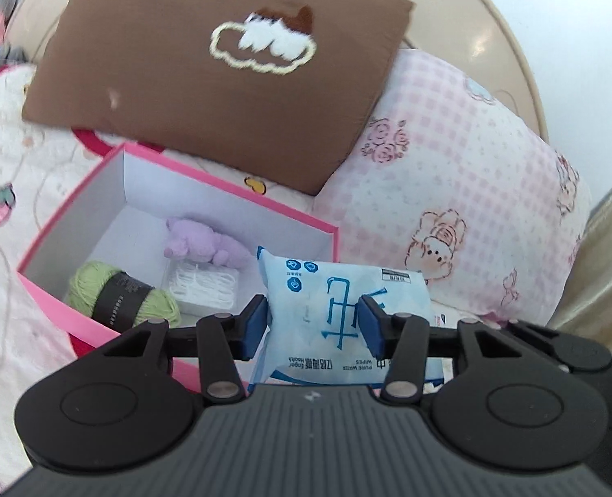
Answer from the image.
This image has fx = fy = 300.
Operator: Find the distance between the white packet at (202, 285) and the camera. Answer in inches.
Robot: 13.1 in
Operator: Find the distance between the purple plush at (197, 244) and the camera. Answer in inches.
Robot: 13.0 in
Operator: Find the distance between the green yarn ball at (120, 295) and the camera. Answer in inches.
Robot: 9.4 in
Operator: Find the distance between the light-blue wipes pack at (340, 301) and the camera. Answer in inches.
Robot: 6.0 in
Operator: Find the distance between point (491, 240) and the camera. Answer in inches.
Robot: 18.9 in
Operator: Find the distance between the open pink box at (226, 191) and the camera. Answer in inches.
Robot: 13.3 in
